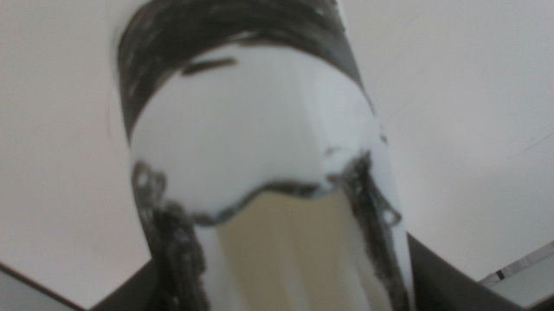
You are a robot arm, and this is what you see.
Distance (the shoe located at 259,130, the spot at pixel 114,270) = 151 mm
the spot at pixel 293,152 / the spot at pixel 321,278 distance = 23 mm
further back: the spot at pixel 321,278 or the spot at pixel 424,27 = the spot at pixel 424,27
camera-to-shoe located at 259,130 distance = 71 mm
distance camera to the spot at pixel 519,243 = 199 mm
